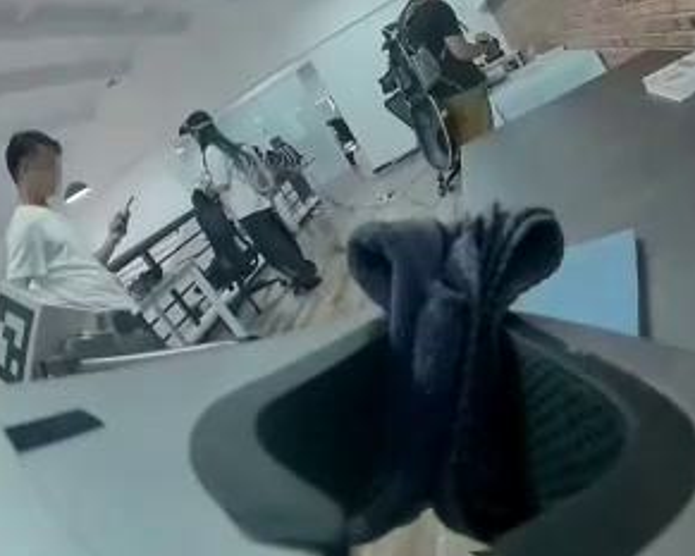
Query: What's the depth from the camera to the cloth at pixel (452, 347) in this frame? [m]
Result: 0.10
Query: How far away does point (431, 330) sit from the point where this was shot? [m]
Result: 0.10
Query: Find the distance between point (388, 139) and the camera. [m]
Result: 4.83
